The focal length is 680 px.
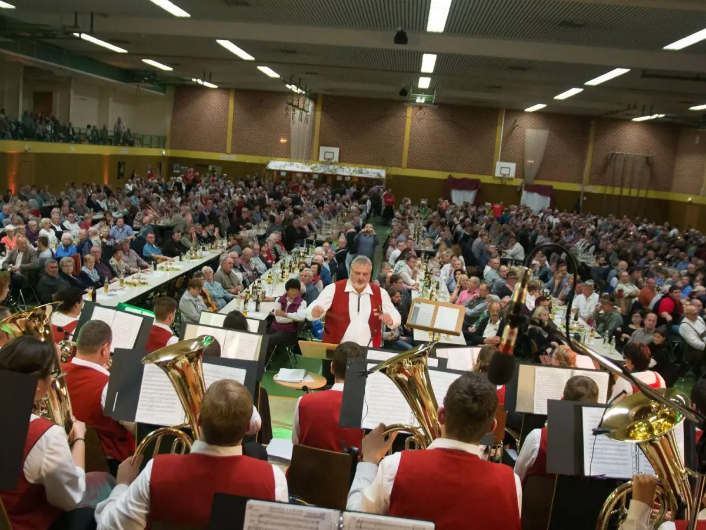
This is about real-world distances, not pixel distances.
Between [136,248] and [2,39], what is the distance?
10.1m

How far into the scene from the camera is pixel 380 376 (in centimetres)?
457

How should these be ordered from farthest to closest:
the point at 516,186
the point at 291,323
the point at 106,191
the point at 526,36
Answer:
the point at 516,186, the point at 106,191, the point at 526,36, the point at 291,323

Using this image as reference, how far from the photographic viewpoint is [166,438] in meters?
4.40

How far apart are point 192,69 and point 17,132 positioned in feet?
24.8

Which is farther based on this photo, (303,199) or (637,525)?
(303,199)

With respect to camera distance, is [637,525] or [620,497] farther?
[620,497]

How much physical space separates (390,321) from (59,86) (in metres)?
26.1

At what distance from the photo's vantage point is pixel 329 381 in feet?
24.6

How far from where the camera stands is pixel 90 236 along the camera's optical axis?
13.0 m

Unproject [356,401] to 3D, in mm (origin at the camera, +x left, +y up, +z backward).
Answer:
(-24, -899, -4444)

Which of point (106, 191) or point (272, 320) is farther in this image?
point (106, 191)

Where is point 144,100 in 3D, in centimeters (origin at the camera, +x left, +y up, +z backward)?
(1105, 871, -3548)

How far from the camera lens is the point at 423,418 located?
3884 millimetres

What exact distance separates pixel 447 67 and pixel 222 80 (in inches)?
541

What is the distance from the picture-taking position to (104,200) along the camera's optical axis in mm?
22049

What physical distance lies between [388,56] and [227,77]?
11943mm

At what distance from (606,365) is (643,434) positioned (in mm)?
584

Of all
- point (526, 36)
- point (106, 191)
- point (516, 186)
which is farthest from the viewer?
point (516, 186)

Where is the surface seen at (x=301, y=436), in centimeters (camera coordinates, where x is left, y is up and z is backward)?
(36, -120, -472)

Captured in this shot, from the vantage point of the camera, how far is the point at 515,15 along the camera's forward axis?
14059mm

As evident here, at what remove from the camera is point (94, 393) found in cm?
441

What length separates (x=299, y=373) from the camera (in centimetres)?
662
